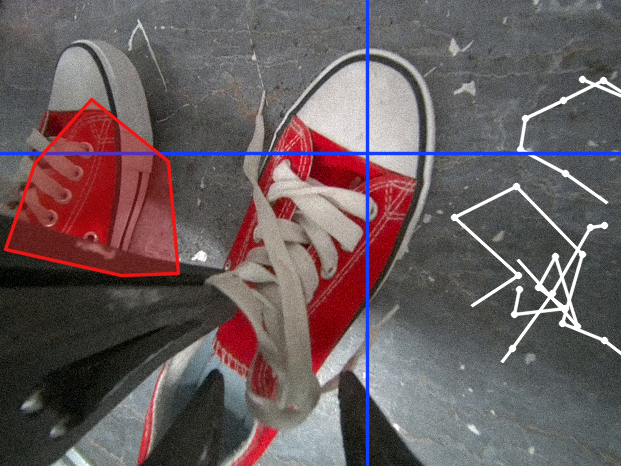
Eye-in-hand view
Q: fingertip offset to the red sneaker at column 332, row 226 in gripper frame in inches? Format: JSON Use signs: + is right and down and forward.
{"right_in": 0.8, "down_in": -1.4, "forward_in": 1.9}
